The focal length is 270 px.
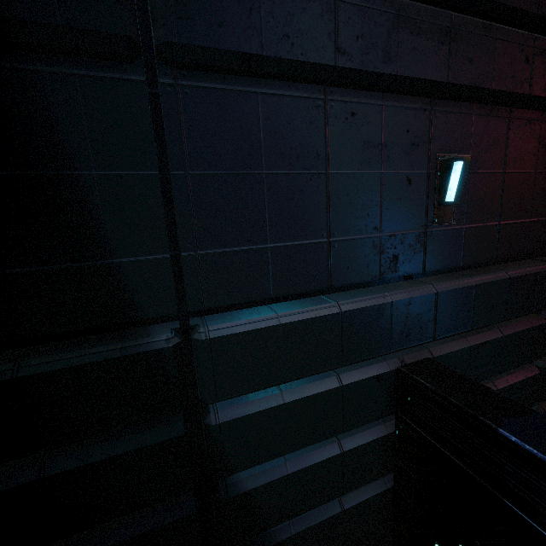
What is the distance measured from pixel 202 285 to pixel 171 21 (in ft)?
7.13

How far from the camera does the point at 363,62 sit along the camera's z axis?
8.98 ft

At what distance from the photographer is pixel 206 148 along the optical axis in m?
2.56

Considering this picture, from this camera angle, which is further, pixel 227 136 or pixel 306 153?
pixel 306 153

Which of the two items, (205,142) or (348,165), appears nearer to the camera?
(205,142)

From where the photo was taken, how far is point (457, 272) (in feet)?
14.0

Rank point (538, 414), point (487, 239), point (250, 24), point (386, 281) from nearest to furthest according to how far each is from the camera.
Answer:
point (250, 24) → point (538, 414) → point (386, 281) → point (487, 239)

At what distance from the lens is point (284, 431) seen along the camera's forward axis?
3135mm

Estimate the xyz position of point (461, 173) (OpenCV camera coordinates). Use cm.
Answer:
(249, -131, 360)

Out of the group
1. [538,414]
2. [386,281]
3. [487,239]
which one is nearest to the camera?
[538,414]

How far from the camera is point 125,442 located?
258 cm

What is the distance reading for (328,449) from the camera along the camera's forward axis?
3.49 m

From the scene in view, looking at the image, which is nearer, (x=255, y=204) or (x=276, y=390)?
(x=255, y=204)

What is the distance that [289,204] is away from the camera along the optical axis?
9.63 feet

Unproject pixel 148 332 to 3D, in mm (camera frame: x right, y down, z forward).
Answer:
(-1217, 577, 2658)

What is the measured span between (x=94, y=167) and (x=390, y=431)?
4.62 meters

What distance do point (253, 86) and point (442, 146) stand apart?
2558mm

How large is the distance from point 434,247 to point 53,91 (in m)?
4.41

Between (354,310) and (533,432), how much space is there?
6.03 feet

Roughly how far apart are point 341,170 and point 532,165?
11.4 ft

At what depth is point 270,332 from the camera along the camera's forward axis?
2.87m

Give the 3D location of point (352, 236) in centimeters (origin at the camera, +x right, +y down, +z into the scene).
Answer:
(96, -44, 328)

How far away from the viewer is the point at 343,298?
335cm
